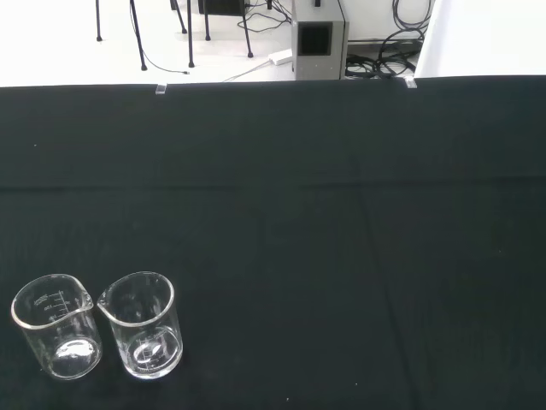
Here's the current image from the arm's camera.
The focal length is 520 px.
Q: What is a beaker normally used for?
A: It is used for holding, mixing and pouring liquids, often in a laboratory.
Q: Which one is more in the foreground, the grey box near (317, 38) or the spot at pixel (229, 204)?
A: spot at pixel (229, 204)
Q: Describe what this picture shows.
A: Two clear glass beakers sit side by side on a black cloth-like surface, with a grey box, thin black legs and cables on a white floor beyond it.
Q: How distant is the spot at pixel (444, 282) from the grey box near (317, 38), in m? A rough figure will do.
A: 1.7
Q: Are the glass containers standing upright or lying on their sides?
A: Standing upright
